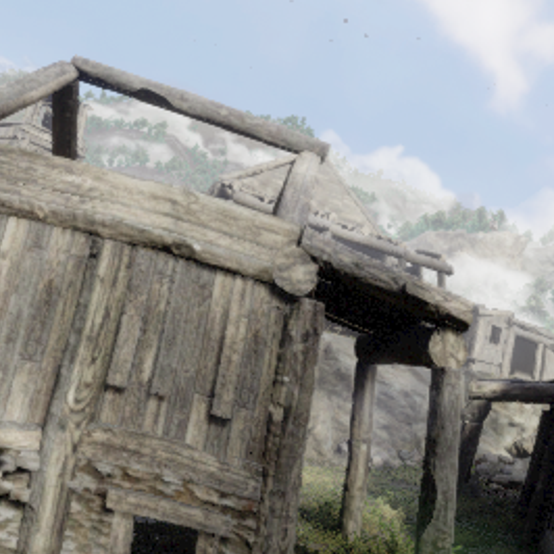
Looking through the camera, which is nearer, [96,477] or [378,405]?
[96,477]

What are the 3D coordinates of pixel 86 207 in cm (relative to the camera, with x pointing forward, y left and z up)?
(812, 214, 80)

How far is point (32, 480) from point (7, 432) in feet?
1.92

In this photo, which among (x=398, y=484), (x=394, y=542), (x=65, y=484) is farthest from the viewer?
(x=398, y=484)

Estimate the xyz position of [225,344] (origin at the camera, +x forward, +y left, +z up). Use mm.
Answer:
(8009, 555, -807)

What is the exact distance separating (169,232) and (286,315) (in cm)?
169

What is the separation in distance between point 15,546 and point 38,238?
3338mm

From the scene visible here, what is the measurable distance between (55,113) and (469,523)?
12.9 metres

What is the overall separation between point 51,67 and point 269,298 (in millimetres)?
7029

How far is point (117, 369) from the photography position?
7847mm

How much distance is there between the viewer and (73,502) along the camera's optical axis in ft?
25.1

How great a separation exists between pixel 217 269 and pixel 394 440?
19689 mm

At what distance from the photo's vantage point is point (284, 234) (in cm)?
834

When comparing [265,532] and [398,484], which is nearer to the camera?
[265,532]

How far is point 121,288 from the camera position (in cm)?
808

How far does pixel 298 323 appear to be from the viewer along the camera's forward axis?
809cm

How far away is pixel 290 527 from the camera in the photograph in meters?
7.75

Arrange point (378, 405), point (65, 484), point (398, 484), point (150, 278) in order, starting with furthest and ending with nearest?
1. point (378, 405)
2. point (398, 484)
3. point (150, 278)
4. point (65, 484)

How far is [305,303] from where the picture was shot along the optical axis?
813 cm

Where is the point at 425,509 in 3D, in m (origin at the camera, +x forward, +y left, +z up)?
(8.03, -1.86, -2.88)

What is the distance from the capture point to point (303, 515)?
1361cm

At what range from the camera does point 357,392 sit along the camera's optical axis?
12663 mm
